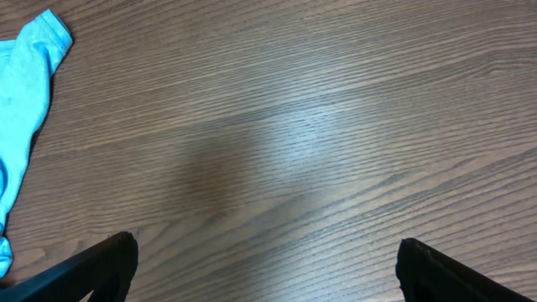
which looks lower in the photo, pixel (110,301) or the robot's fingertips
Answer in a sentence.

Pixel (110,301) is lower in the photo.

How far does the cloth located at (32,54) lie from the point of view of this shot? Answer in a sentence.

Judging by eye, the cloth located at (32,54) is 25.4 cm from the camera.

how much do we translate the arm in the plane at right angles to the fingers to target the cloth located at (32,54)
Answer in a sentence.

To aim the arm at the cloth located at (32,54), jog it 22.3 cm to the left and 4.3 cm up.

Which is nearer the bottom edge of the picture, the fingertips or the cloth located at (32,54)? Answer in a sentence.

The fingertips are closer to the bottom edge than the cloth located at (32,54).

